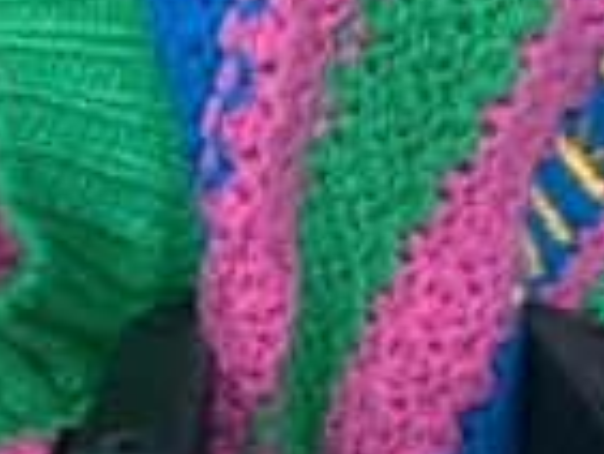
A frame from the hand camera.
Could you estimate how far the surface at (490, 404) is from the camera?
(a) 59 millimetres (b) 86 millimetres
b

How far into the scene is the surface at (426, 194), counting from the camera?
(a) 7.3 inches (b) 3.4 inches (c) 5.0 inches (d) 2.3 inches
b

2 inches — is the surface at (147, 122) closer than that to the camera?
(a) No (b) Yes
a

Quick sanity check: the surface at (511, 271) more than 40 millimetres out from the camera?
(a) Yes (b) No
a

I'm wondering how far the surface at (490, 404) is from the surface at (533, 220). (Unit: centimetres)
1.9 centimetres

